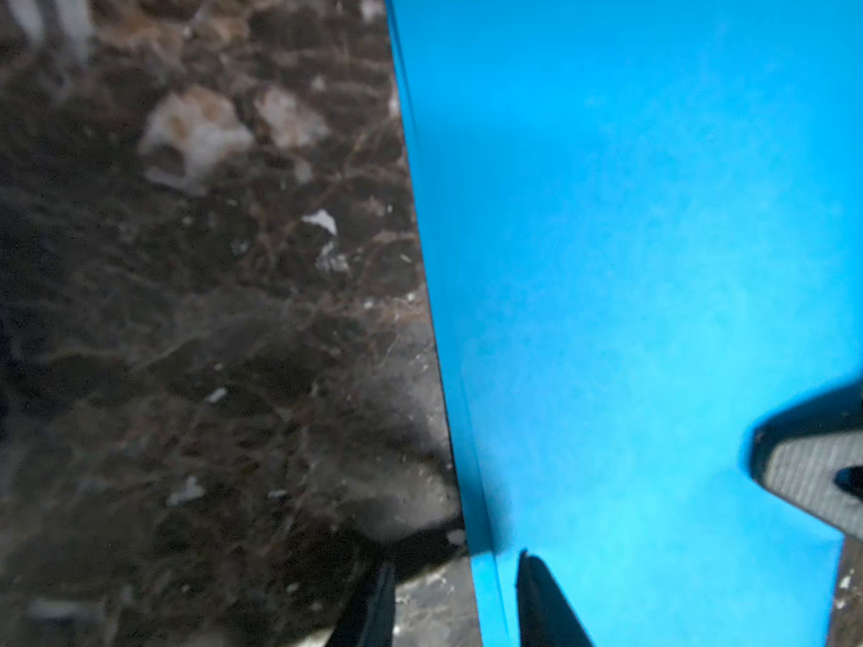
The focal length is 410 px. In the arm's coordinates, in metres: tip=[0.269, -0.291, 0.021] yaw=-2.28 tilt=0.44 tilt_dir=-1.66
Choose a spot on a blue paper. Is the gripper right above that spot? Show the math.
Blue paper: pixel (650, 139)
Going straight down, the gripper lands at: (441, 558)
Error right in the image ≈ 0.044 m
Error up in the image ≈ 0.090 m
Image right, in the arm's axes = (cos(yaw), sin(yaw)) = (cos(-2.28), sin(-2.28)) = (-0.651, -0.759)
Image up, in the arm's axes = (-sin(yaw), cos(yaw)) = (0.759, -0.651)
Move = error right * image right + error up * image up = 0.044 * (-0.651, -0.759) + 0.090 * (0.759, -0.651) = (0.040, -0.092) m
Goal = tip + move = (0.269, -0.291) + (0.040, -0.092) = (0.309, -0.383) m
Length of the move = sqrt(0.040^2 + (-0.092)^2) = 0.100 m
Lined up (within 0.02 m)? 0.100 >= 0.02, so no
